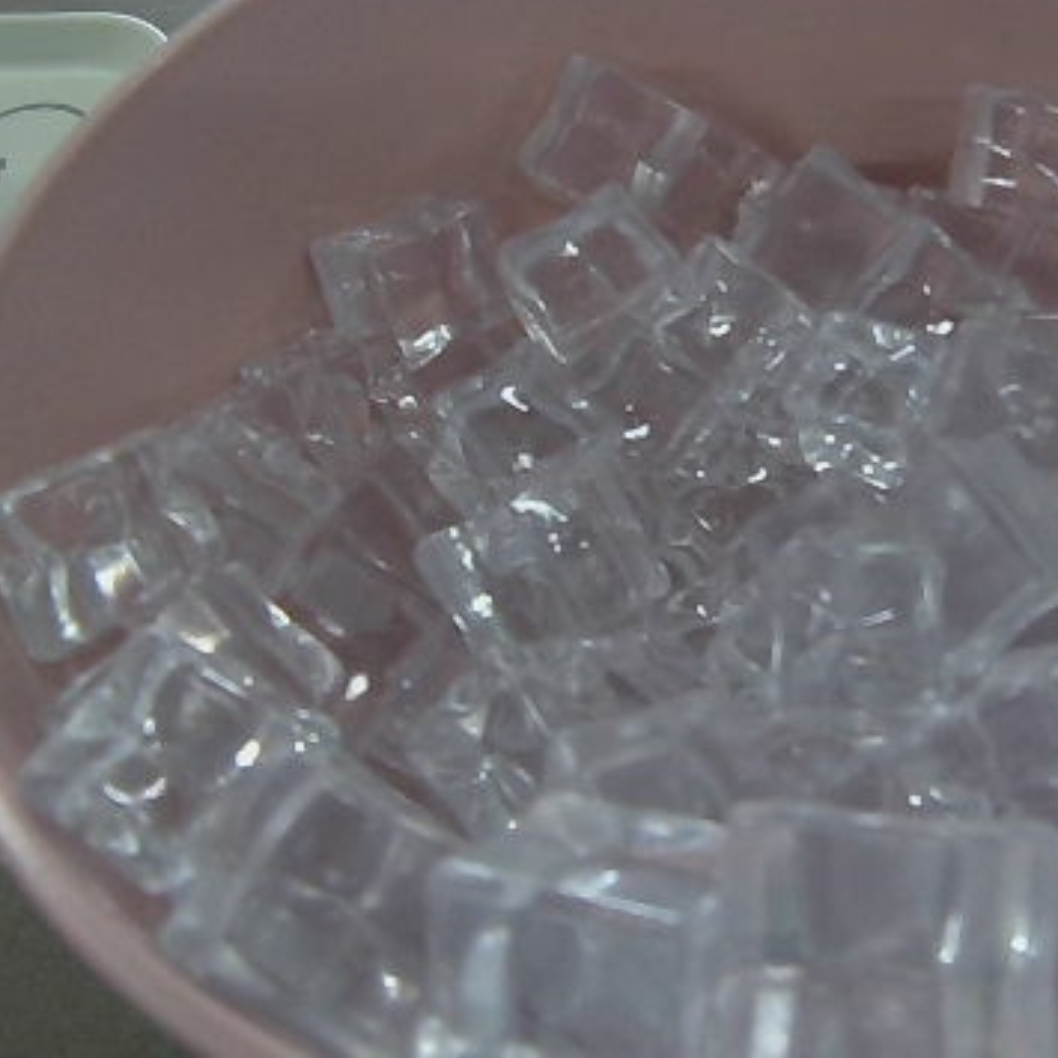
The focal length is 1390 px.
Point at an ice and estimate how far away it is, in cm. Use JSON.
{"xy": [877, 937], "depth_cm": 11.8}
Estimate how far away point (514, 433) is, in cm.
21.1
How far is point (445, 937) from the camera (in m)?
0.124
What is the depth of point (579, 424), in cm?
21.3
